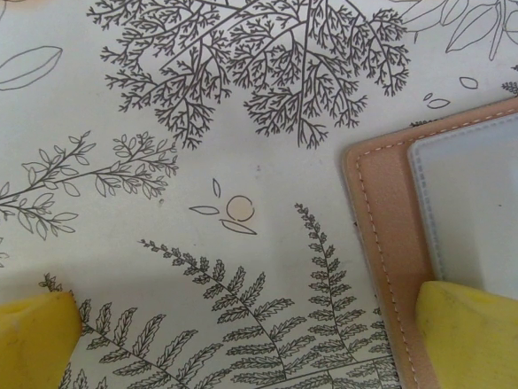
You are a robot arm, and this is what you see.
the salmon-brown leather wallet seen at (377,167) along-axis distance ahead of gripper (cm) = 1.6
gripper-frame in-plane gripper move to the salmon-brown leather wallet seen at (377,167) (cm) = 3.6 right and 3.3 up
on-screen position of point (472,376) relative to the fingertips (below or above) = below
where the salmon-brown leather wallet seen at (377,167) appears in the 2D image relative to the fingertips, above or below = above
